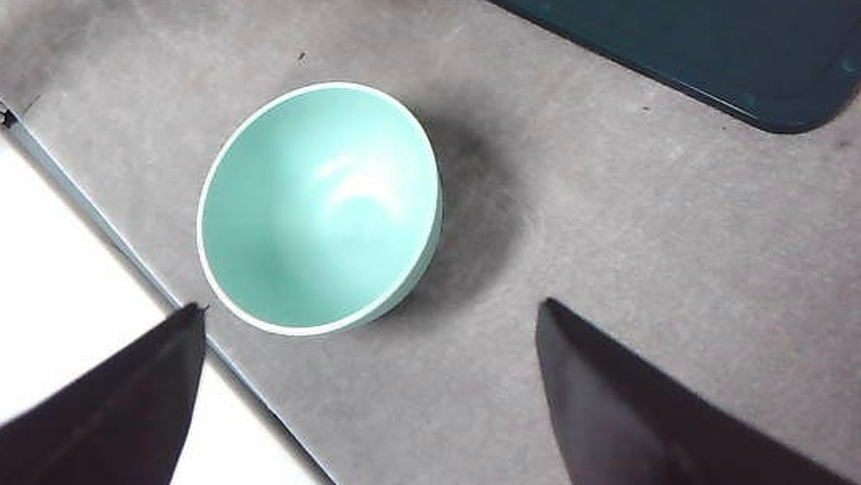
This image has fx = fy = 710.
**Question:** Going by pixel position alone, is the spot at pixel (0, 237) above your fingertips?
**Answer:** yep

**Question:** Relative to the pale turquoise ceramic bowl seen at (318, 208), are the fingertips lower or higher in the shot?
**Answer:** lower

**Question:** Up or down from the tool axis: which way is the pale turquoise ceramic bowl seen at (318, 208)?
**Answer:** down

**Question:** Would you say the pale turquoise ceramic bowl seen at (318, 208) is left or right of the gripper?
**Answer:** left

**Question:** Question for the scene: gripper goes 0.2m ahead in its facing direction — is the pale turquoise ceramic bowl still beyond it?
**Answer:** yep

